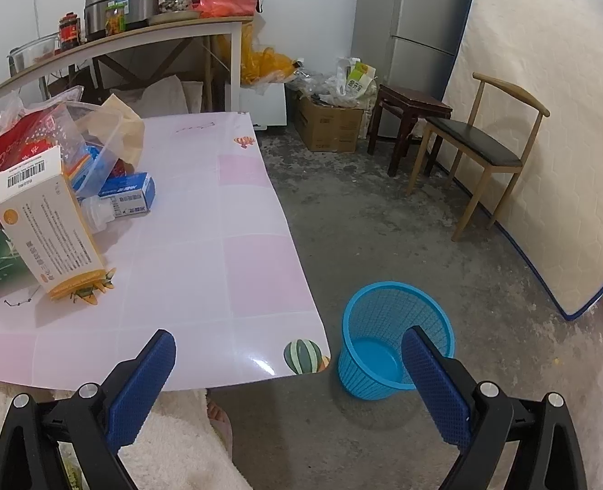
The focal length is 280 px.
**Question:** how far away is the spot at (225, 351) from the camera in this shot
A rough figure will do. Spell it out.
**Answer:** twenty centimetres

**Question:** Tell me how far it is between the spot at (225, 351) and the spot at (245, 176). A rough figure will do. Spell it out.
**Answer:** twenty-five centimetres

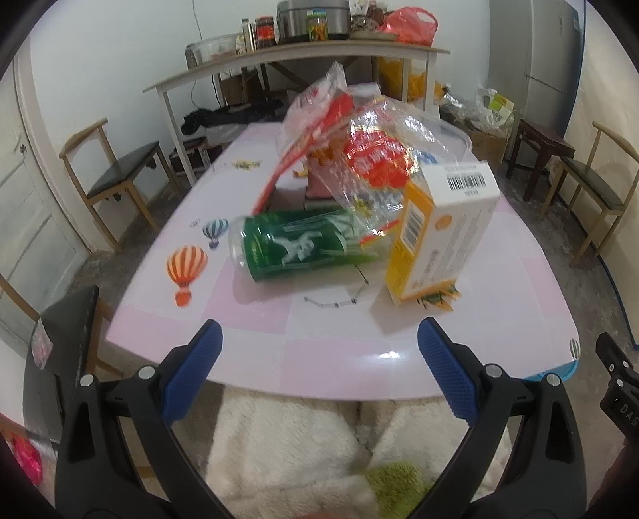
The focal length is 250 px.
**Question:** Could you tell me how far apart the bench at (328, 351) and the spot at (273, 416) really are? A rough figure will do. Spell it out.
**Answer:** eight centimetres

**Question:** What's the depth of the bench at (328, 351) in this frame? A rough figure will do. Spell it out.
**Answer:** twenty centimetres

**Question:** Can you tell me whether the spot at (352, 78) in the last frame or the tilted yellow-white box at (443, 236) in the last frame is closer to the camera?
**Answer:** the tilted yellow-white box at (443, 236) in the last frame

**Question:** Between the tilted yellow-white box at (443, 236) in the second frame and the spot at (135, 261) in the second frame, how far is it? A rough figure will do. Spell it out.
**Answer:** one hundred thirty-six centimetres

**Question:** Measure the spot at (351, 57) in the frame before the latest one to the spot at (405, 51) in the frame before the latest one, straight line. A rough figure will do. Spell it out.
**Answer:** sixty centimetres

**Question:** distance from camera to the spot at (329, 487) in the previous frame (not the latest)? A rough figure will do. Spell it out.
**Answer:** forty-five centimetres

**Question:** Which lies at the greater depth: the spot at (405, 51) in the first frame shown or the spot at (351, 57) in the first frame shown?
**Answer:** the spot at (351, 57) in the first frame shown

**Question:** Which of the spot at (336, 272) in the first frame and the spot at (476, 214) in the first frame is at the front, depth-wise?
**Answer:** the spot at (336, 272) in the first frame

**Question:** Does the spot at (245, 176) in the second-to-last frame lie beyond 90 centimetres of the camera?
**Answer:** nope

